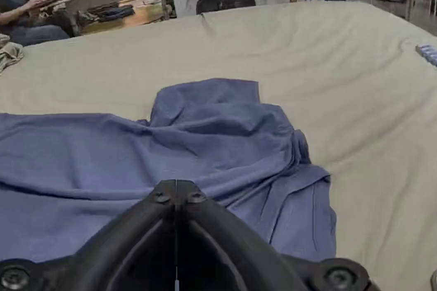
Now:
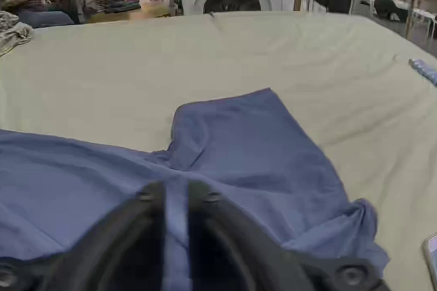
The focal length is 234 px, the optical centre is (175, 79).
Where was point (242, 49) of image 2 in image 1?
[232, 51]
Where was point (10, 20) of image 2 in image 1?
[0, 40]
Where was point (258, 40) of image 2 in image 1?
[250, 39]
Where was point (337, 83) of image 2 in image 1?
[338, 82]
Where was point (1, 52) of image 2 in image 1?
out of view
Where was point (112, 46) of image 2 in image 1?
[98, 59]
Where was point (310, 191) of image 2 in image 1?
[302, 223]
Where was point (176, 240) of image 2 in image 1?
hidden
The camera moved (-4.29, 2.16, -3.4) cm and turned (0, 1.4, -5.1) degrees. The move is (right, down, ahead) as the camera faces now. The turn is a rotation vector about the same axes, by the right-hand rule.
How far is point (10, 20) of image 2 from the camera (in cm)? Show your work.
Same point in image 1: (0, 40)
Lens distortion: too large to triangulate
Depth: about 93.5 cm
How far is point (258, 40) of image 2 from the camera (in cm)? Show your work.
Same point in image 1: (250, 39)
Lens distortion: too large to triangulate
Depth: about 61.8 cm
